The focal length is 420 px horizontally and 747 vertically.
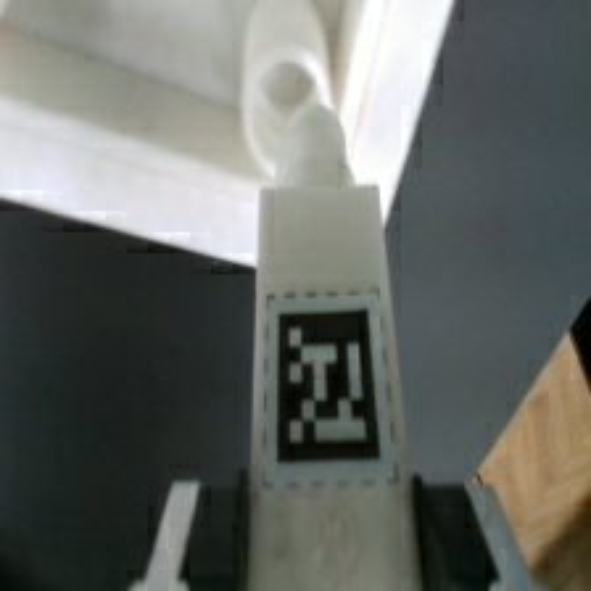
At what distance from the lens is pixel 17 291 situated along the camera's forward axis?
219mm

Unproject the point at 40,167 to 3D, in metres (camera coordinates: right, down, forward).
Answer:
(-0.096, -0.026, 0.156)

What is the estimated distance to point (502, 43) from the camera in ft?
0.57

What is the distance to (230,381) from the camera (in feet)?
0.85

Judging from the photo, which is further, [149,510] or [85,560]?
[85,560]

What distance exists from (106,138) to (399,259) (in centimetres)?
14.4

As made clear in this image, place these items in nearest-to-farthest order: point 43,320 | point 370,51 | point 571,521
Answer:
point 370,51 → point 43,320 → point 571,521

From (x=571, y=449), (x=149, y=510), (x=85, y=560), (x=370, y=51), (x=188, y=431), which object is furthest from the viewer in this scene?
(x=571, y=449)

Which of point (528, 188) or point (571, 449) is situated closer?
point (528, 188)

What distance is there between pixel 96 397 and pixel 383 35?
212mm

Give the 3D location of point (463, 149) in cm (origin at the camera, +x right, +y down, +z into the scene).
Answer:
(7.7, -3.7, 19.6)

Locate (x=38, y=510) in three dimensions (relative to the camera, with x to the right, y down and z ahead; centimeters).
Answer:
(-19.6, 9.3, 31.3)

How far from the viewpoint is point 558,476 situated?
1.74m

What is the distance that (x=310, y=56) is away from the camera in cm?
14.3

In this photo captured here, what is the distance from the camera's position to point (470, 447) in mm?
305

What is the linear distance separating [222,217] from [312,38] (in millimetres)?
53

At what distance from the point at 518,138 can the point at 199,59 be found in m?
0.14

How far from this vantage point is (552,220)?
0.22 meters

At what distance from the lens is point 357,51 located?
0.14 meters

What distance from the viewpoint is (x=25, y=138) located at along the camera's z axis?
0.496 feet

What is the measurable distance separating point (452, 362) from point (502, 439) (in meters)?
1.54

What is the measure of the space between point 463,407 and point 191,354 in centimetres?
18.0

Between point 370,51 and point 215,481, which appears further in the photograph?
point 215,481
